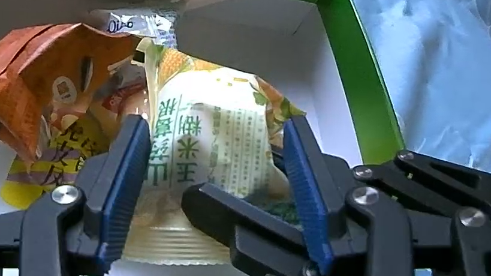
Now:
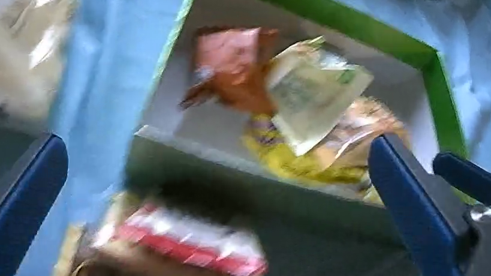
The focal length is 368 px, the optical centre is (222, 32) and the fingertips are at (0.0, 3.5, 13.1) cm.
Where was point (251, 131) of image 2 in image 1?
[19, 170]
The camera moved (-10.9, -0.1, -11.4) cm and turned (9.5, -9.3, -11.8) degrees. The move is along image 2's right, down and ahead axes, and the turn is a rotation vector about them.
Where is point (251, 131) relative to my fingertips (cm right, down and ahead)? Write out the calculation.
Match in image 1: (19, 170)
Lens distortion: too large to triangulate
Depth by eye ≈ 27.2 cm
Right of the camera ≈ 2.2 cm
Down from the camera ≈ 7.5 cm
Offset = (right, down, depth) - fingertips = (2.2, 7.5, 27.2) - (0.0, 3.5, 13.1) = (2.2, 4.0, 14.1) cm
Between the fingers? no
